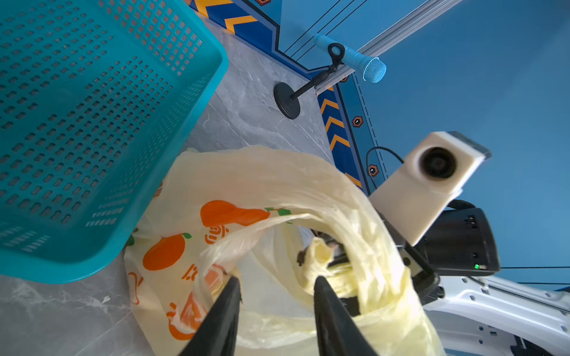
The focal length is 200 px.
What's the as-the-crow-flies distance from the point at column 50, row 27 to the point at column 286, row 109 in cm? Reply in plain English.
48.8 cm
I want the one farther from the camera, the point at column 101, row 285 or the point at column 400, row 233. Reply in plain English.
Farther: the point at column 101, row 285
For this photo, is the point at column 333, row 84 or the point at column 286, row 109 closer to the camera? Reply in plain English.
The point at column 286, row 109 is closest.
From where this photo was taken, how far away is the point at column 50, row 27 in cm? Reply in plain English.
25.9 cm, roughly.
